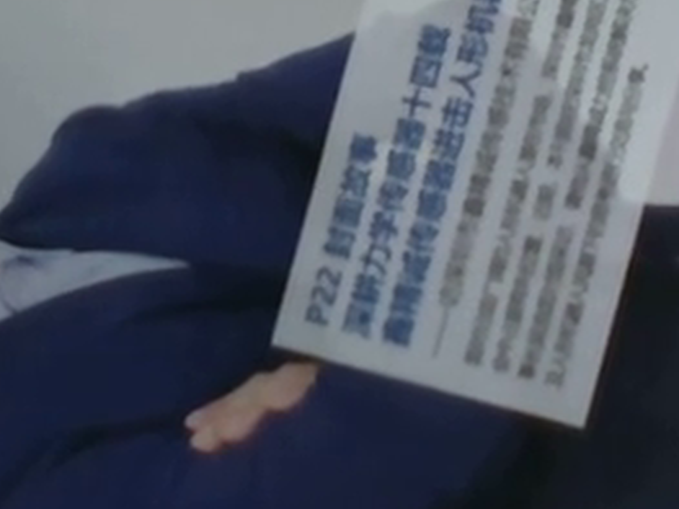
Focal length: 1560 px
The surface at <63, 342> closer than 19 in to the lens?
Yep
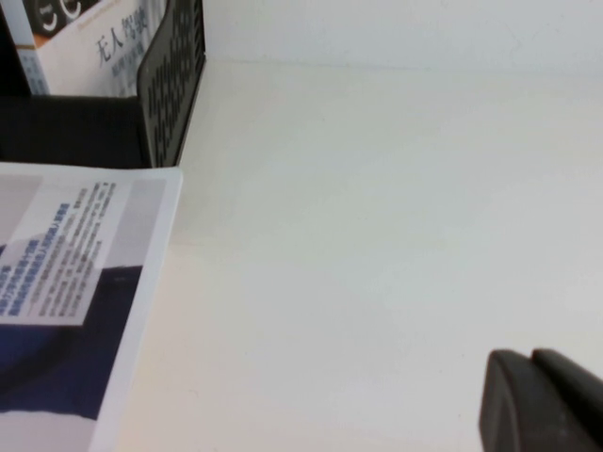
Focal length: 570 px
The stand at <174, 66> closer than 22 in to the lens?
Yep
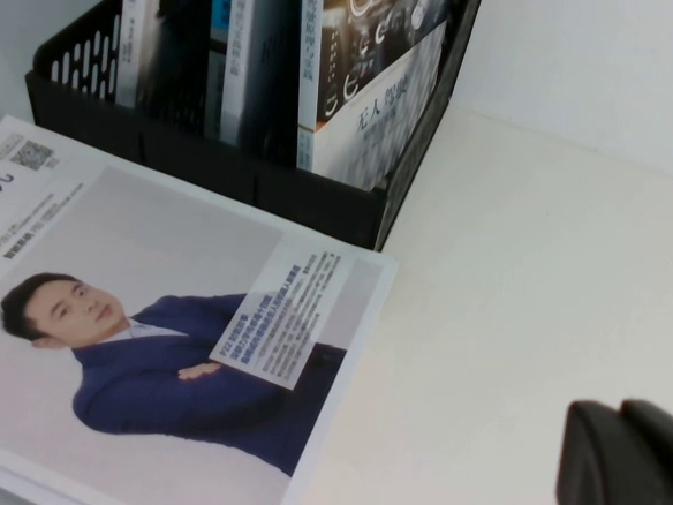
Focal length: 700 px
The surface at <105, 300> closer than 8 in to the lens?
Nope
